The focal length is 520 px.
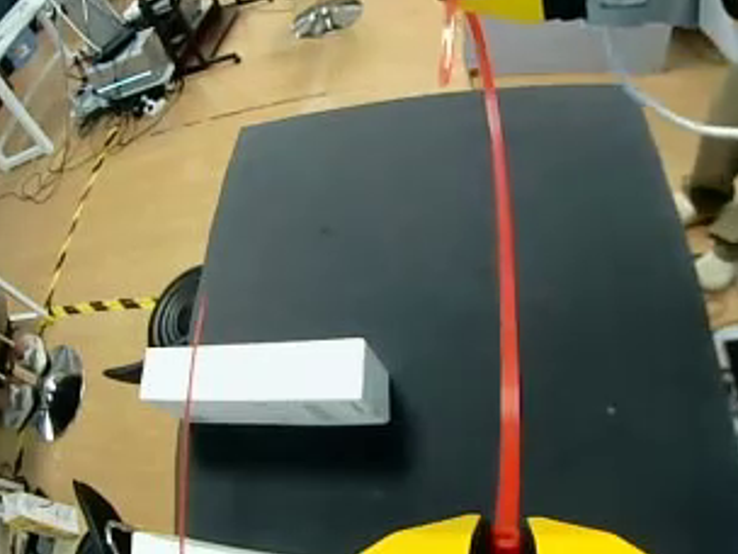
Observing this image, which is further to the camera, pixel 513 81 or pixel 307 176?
pixel 513 81

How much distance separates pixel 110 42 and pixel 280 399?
2.65 metres

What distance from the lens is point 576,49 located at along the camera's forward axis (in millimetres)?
1705

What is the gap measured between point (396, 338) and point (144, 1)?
2.38 metres

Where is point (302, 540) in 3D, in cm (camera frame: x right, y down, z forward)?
(-9.2, 29.4, 53.4)

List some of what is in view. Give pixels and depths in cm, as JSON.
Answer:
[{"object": "black mat", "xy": [622, 309], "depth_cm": 56.3}]

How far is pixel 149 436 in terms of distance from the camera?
1.56 meters

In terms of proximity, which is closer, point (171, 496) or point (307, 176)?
point (307, 176)

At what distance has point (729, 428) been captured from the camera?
457mm

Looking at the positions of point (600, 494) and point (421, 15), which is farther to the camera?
point (421, 15)

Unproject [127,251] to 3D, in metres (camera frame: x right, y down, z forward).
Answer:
(-1.026, -0.111, 1.989)

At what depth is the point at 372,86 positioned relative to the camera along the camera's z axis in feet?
6.82

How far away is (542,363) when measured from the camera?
0.56 meters

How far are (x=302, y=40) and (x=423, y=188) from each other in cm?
204.9

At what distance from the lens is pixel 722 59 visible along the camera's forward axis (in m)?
1.71

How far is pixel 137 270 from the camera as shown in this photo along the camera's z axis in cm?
191.5

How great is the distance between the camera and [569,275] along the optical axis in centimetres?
60.4

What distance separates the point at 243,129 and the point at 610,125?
0.64 m
